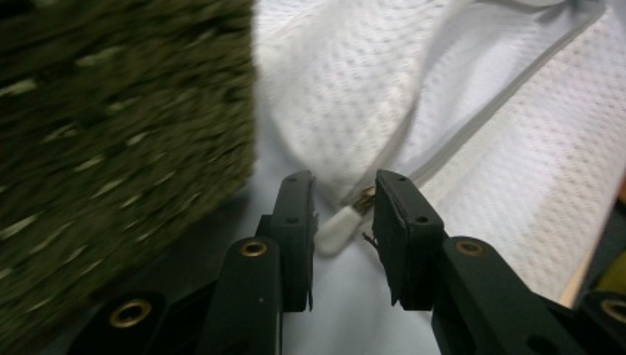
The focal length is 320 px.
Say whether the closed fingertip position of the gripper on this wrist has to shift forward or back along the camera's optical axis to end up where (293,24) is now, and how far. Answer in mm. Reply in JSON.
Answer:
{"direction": "forward", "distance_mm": 30}

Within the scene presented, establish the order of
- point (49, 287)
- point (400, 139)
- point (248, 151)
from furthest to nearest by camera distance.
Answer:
point (400, 139), point (248, 151), point (49, 287)

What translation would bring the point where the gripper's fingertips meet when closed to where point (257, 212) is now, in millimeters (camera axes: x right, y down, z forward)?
(-30, 5, 7)

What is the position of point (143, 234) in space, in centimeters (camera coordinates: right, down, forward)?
(-4.8, 1.6, 9.1)

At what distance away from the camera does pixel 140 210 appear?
0.081m

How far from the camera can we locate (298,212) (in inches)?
3.09

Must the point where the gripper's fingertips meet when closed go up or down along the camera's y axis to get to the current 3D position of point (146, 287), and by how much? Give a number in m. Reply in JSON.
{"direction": "down", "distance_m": 0.028}

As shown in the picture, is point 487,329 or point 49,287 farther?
point 49,287

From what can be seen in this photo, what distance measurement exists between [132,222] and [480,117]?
151 mm

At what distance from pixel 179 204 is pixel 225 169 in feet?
0.056

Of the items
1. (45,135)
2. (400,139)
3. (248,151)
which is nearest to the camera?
(45,135)

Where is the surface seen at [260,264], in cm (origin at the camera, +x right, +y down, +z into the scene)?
(-1.1, 1.7, 6.4)

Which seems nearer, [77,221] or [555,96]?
[77,221]

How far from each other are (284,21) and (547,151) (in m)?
0.140

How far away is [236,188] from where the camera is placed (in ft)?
0.387

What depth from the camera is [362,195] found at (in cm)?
10.9

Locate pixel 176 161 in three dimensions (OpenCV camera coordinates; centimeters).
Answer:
(-3.4, -0.4, 7.9)

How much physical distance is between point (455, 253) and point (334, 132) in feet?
0.211

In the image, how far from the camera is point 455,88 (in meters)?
0.160

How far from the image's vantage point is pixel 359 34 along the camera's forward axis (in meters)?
0.139

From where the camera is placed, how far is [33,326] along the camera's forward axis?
79mm

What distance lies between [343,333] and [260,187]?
6.0 centimetres

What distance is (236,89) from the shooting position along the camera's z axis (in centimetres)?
7.4

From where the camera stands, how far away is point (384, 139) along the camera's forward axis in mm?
113

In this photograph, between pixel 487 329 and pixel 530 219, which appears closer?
pixel 487 329

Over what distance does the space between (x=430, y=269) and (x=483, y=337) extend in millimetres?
22

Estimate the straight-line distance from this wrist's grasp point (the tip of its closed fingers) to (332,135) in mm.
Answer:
23
